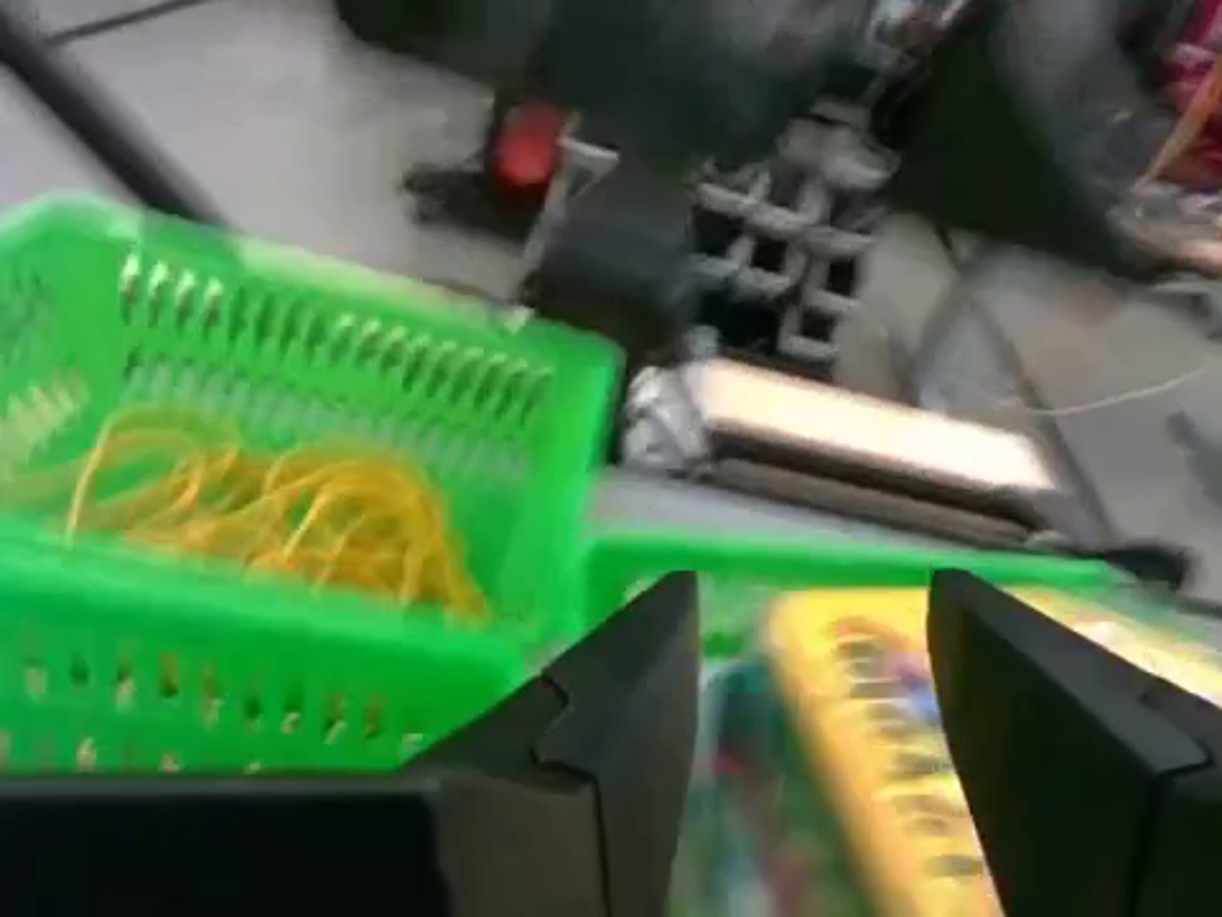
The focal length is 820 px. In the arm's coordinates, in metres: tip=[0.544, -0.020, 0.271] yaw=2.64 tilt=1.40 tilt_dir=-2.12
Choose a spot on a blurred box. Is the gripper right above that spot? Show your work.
Blurred box: pixel (869, 727)
Where the gripper would land: (729, 789)
Gap right in the image ~ 0.028 m
Gap up in the image ~ 0.020 m
Image right, in the arm's axes = (cos(yaw), sin(yaw)) = (cos(2.64), sin(2.64)) = (-0.877, 0.481)
Image up, in the arm's axes = (-sin(yaw), cos(yaw)) = (-0.481, -0.877)
Move = gap right * image right + gap up * image up = 0.028 * (-0.877, 0.481) + 0.020 * (-0.481, -0.877) = (-0.034, -0.004) m
Goal = tip + move = (0.544, -0.020) + (-0.034, -0.004) = (0.510, -0.024) m
Length of the move = sqrt((-0.034)**2 + (-0.004)**2) = 0.034 m
Lined up (within 0.02 m)? 0.034 >= 0.02, so no
